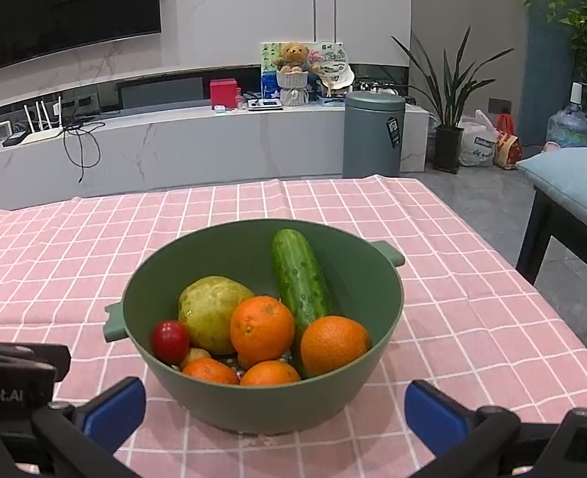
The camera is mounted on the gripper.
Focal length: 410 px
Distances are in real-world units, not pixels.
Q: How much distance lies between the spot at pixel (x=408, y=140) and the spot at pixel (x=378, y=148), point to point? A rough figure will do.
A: 1 ft.
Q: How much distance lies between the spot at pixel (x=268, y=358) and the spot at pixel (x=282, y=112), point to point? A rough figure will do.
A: 5 ft.
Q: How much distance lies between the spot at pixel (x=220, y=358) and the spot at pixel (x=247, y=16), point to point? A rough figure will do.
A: 6 ft.
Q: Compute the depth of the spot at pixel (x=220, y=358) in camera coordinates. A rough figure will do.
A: 1 ft.
